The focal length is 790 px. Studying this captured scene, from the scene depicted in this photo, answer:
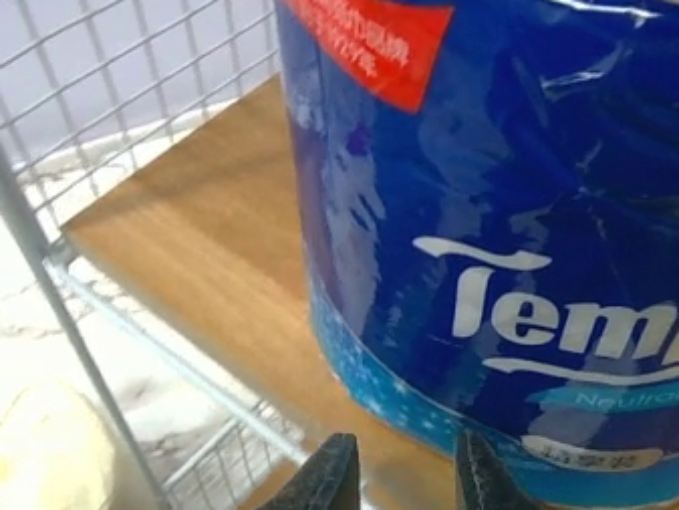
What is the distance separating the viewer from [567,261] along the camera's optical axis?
0.314 ft

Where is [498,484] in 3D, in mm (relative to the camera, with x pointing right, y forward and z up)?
(23, 109, -33)

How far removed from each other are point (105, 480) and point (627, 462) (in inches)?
9.08

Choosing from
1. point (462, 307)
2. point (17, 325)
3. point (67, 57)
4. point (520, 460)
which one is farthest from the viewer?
point (67, 57)

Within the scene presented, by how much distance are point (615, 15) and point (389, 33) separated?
0.082 ft

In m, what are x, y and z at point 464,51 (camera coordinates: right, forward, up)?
(0.013, 0.083, 0.021)

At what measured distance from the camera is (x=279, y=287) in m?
0.191

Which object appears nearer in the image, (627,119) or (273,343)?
(627,119)

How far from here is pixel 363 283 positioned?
4.88 inches

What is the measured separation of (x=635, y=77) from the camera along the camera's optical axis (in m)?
0.075

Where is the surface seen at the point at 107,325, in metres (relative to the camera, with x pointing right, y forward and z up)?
(-0.136, 0.485, -0.043)

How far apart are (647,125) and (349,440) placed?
8.3 centimetres

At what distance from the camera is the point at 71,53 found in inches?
21.31

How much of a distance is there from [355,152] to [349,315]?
0.039m

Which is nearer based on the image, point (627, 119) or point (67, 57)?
point (627, 119)

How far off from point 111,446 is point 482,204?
25.9cm

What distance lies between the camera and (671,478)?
136mm

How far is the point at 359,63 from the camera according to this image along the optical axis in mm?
94

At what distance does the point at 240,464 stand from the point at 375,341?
0.985 ft

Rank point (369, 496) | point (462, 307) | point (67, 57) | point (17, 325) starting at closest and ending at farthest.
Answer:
point (462, 307), point (369, 496), point (17, 325), point (67, 57)

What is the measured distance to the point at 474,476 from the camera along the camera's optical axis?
0.113 m

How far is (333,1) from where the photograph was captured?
0.092 meters

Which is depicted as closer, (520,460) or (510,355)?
(510,355)
